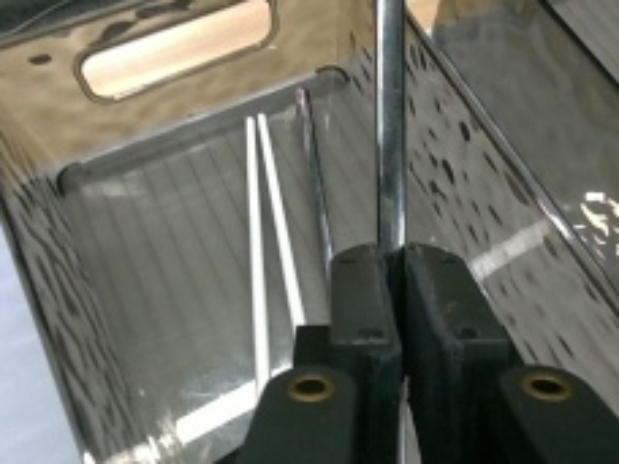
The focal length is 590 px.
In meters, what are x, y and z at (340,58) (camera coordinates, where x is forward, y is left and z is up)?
(0.293, -0.016, 0.086)

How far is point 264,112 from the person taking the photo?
292mm

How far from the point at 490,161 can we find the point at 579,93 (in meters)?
0.053

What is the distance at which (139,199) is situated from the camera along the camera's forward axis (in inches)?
10.72

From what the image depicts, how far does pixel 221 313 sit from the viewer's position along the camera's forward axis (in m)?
0.247

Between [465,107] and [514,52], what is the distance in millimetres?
65

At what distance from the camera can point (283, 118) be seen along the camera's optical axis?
0.290 metres

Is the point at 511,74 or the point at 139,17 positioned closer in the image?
the point at 139,17

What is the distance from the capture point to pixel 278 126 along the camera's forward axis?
288 mm

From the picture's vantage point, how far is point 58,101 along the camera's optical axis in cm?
24.9

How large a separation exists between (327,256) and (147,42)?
6.09 inches

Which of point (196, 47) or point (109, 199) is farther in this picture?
point (196, 47)

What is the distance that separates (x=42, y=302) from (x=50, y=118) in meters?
0.110

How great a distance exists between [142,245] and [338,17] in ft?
0.445

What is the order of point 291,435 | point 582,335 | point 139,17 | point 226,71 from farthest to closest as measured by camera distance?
1. point 226,71
2. point 139,17
3. point 582,335
4. point 291,435

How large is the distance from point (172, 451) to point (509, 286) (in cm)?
14.3

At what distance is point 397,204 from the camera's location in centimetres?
9.0

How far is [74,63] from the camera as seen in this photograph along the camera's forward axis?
9.31 inches

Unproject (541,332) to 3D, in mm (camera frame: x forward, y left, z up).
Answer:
(213, -87, -37)

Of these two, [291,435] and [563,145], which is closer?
[291,435]

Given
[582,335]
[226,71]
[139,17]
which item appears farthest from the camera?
[226,71]

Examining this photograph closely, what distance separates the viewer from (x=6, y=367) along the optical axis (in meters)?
0.242

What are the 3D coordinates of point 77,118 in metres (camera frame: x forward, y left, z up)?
(0.262, 0.100, 0.049)
